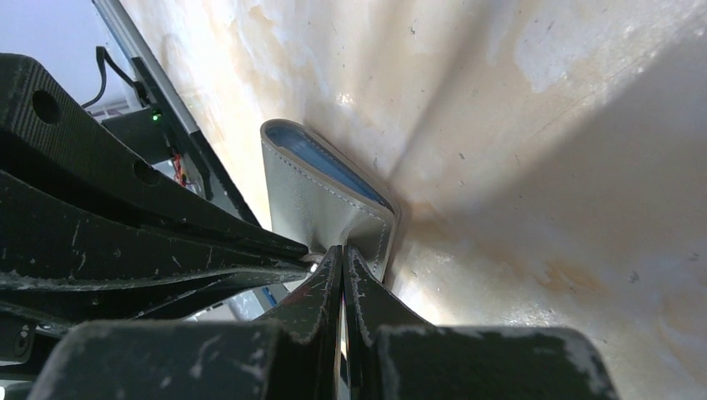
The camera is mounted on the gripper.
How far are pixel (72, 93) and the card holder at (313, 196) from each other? 70.8 cm.
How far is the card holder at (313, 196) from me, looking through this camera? 15.0 cm.
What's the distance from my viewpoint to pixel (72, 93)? 63.2 cm.
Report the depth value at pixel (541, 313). 10.0 cm.
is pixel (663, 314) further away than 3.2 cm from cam Yes.
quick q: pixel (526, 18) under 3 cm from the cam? No.
